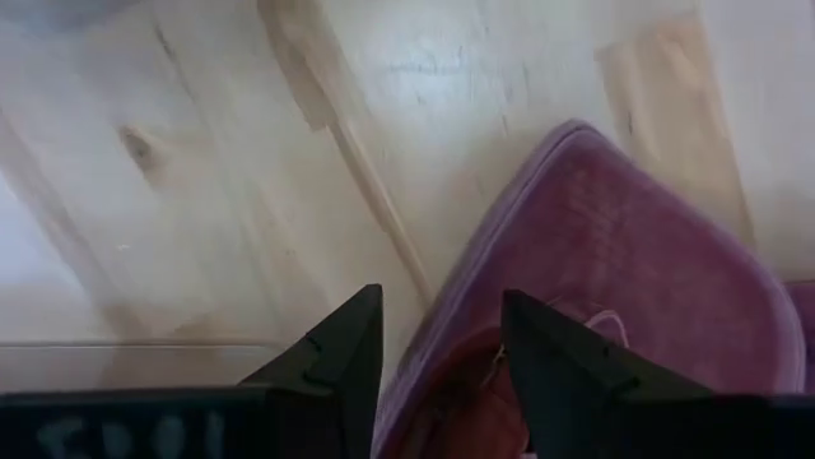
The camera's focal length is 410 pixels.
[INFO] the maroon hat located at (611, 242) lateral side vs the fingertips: Right
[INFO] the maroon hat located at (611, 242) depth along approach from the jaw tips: 77 millimetres
